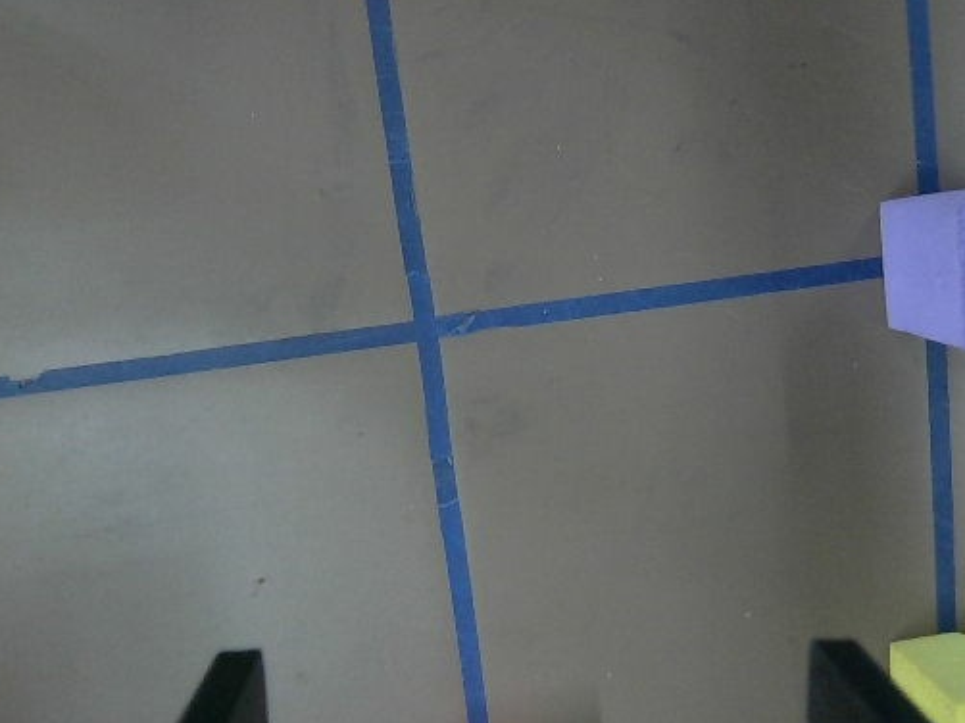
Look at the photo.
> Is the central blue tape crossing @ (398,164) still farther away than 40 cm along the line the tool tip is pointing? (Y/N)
N
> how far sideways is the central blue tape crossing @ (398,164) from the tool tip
left 0.042 m
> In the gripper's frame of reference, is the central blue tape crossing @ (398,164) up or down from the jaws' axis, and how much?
up 0.110 m
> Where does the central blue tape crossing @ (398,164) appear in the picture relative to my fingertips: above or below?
above
